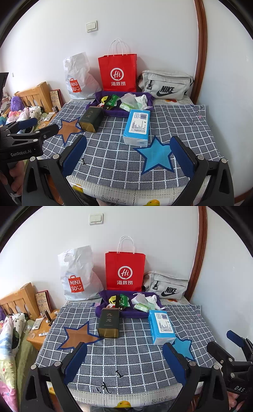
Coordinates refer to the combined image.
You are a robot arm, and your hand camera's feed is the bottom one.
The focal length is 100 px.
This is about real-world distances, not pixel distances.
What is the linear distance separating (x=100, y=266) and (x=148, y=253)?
34.1 cm

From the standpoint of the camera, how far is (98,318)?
0.455m

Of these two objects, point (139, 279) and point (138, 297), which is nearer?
point (138, 297)

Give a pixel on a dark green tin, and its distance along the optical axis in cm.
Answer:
(109, 323), 36.1 cm

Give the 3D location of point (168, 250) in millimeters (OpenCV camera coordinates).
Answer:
(321, -479, 542)

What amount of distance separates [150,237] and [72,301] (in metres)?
0.670

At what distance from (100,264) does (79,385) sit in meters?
0.676

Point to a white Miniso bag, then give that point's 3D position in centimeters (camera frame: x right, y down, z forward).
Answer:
(77, 275), at (-24.1, -20.5, 42.5)

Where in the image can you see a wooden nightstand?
(39, 331)

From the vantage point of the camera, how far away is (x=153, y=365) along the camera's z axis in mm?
305

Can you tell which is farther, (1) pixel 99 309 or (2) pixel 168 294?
(2) pixel 168 294

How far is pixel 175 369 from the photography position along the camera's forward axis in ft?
0.242

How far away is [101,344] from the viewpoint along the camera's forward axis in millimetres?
359

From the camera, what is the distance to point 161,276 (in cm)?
56.4

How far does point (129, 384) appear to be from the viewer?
0.252m

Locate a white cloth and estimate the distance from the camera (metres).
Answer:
[152, 299], 0.527 metres

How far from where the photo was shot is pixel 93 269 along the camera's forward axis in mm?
602

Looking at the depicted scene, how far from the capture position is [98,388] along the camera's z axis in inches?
9.12

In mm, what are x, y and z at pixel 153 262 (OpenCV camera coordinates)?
(209, -389, 605)

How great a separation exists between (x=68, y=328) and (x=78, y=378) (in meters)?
0.233

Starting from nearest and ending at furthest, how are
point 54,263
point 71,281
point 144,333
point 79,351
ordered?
1. point 79,351
2. point 144,333
3. point 71,281
4. point 54,263

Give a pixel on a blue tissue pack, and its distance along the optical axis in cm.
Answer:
(162, 327), 36.7 cm

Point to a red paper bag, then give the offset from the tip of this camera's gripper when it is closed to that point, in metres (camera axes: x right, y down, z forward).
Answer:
[125,271], offset (0.002, -0.296, 0.393)
